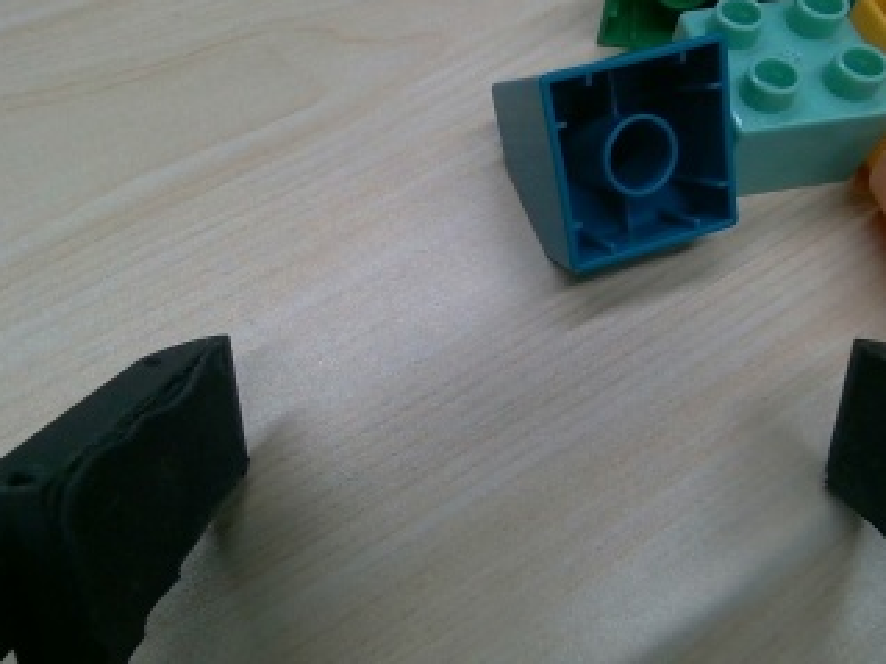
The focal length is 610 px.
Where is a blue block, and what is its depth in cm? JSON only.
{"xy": [612, 123], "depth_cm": 9.8}
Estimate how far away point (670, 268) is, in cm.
11.2
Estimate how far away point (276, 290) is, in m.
0.110
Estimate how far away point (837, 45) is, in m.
0.110
